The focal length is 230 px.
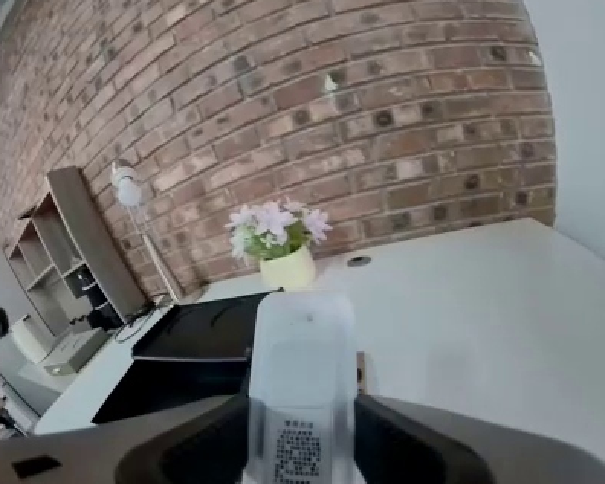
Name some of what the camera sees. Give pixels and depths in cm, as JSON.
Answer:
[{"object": "white remote control", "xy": [301, 425], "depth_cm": 7.6}]

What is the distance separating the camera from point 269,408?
81 mm

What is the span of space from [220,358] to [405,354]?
23.1 centimetres

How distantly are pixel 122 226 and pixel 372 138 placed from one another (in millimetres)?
829

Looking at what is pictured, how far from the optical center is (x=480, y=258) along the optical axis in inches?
15.37

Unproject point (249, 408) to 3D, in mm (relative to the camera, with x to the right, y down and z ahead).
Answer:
(-23, 70, 81)

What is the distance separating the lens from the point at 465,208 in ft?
1.670

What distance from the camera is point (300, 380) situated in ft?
0.284

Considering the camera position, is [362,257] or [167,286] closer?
[362,257]

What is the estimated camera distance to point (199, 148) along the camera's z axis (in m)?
0.577

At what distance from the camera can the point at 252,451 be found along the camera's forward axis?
0.071 meters

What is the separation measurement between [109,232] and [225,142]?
0.583m

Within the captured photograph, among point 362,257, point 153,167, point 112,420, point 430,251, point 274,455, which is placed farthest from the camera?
point 153,167

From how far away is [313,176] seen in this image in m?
0.557

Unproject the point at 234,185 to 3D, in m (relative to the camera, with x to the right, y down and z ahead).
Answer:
(-0.176, -0.151, 0.597)

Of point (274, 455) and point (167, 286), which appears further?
point (167, 286)

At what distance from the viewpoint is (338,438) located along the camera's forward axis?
7.5cm

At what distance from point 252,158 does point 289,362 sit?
1.815 ft
